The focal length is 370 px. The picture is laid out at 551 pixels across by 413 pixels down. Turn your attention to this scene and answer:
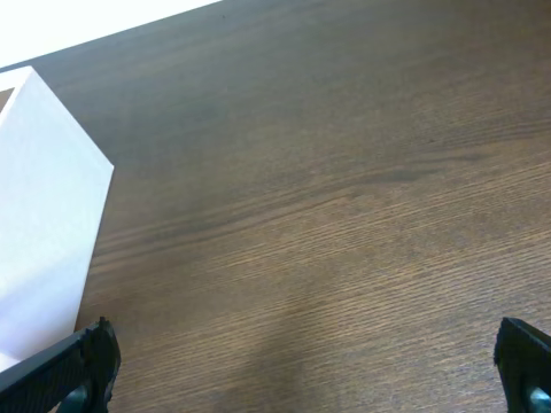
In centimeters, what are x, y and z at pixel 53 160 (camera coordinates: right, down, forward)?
(-15.7, -3.3, 27.2)

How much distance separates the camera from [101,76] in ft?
1.563

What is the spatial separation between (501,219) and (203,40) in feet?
1.328

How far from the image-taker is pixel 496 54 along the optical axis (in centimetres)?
33.3

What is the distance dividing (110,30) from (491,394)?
61.4cm

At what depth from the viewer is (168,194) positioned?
314 millimetres

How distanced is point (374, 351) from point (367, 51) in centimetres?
30.6

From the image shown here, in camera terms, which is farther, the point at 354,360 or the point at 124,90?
the point at 124,90

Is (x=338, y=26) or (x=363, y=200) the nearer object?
(x=363, y=200)

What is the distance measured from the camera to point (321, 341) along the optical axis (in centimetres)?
21.0

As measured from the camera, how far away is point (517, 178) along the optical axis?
246 millimetres

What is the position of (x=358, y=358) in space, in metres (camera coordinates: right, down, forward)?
(0.045, 0.083, 0.200)

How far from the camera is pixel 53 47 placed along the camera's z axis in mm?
552

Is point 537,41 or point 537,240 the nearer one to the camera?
point 537,240

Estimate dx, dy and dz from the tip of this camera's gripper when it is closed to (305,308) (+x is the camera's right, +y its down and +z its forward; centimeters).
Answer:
(1.3, 2.7, 13.0)

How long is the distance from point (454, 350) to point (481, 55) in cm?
28.1

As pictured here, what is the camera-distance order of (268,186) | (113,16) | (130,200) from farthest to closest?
(113,16) > (130,200) > (268,186)

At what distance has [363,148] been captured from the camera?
0.296 metres

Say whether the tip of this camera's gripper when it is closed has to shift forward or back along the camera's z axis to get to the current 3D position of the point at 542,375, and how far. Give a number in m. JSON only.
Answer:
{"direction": "back", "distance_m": 0.023}

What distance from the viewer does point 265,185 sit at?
295 mm

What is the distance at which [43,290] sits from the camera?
23.4cm

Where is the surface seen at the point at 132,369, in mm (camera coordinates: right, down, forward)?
(-85, 98, 227)

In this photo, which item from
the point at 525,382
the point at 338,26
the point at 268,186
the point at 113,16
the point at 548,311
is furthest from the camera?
the point at 113,16

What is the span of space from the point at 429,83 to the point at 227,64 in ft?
0.729

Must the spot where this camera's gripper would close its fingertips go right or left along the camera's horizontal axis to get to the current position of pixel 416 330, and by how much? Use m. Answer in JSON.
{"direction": "right", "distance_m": 0.072}

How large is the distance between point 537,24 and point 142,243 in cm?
41.7

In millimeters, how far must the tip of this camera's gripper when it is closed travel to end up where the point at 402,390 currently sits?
123
